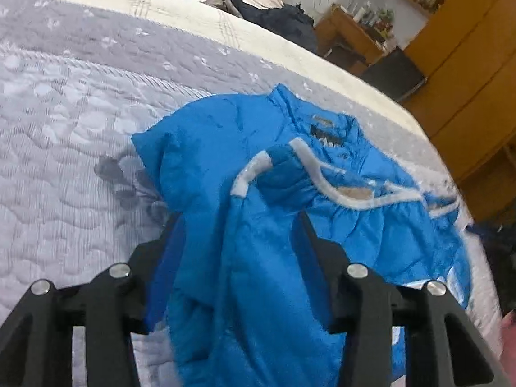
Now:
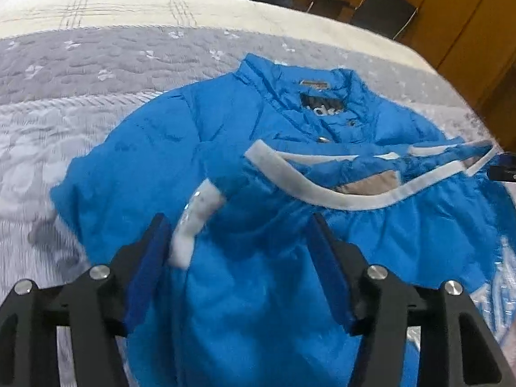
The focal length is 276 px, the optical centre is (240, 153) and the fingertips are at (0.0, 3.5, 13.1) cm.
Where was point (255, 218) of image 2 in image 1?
[285, 182]
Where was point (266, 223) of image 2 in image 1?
[288, 187]
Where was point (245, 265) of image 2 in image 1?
[273, 210]
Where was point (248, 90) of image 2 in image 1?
[275, 111]
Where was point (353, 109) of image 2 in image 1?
[348, 147]
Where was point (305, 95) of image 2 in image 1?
[314, 127]
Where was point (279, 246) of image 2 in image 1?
[290, 207]
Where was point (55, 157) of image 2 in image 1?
[126, 115]
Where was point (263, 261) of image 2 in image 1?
[281, 212]
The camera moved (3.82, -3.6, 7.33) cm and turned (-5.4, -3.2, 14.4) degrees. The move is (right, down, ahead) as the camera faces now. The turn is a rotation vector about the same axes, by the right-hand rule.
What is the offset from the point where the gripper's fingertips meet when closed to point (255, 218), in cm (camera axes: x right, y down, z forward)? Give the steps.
Match in image 1: (285, 182)
Lens distortion: small
Corrected for the turn = (285, 182) rotated by (5.4, 3.2, -14.4) degrees = (303, 142)
Disparity in y = 142 - 218 = -76 px
Pixels from centre = 142 - 153 = -11 px
Depth = (focal length · move down - pixels from centre · move ahead) / disparity = (276 · (-3.6) - (-11) · 7.33) / (-76) = (-993.6 - (-80.63)) / (-76) = -912.97 / (-76) = 12.0 cm
Right of the camera = (x - centre x) · depth / focal length = (255 - 240) · 12.0 / 276 = 0.7 cm
Down from the camera = (y - centre y) · depth / focal length = (218 - 153) · 12.0 / 276 = 2.8 cm
From the fingertips = (right, down, depth) - fingertips = (0.7, 2.8, 12.0) - (0.0, 3.5, 13.1) = (0.7, -0.7, -1.1) cm
Between the fingers? yes
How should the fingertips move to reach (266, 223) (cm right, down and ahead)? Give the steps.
Match in image 1: (288, 187)
Lens distortion: small
Corrected for the turn = (288, 187) rotated by (5.4, 3.2, -14.4) degrees = (307, 146)
Disparity in y = 146 - 223 = -77 px
Pixels from centre = 146 - 153 = -7 px
Depth = (focal length · move down - pixels from centre · move ahead) / disparity = (276 · (-3.6) - (-7) · 7.33) / (-77) = (-993.6 - (-51.31)) / (-77) = -942.29 / (-77) = 12.2 cm
Right of the camera = (x - centre x) · depth / focal length = (266 - 240) · 12.2 / 276 = 1.1 cm
Down from the camera = (y - centre y) · depth / focal length = (223 - 153) · 12.2 / 276 = 3.1 cm
From the fingertips = (right, down, depth) - fingertips = (1.1, 3.1, 12.2) - (0.0, 3.5, 13.1) = (1.1, -0.4, -0.9) cm
Between the fingers? yes
